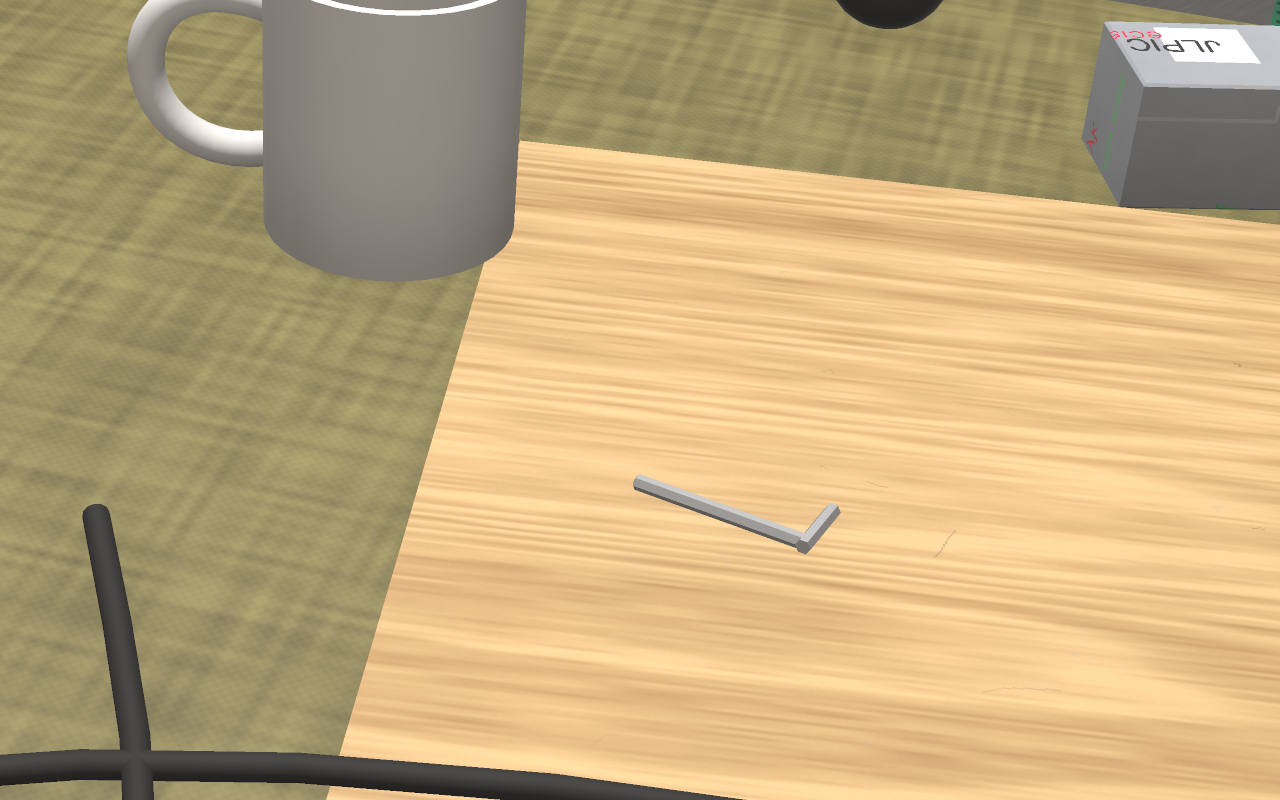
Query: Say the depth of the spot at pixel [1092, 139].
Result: 29.9 inches
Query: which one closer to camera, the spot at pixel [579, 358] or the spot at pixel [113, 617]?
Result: The spot at pixel [113, 617]
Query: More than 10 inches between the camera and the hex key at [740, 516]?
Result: Yes
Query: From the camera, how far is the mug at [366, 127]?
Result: 25.2 inches
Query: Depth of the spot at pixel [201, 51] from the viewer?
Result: 30.6 inches
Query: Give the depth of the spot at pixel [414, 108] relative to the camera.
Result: 25.2 inches
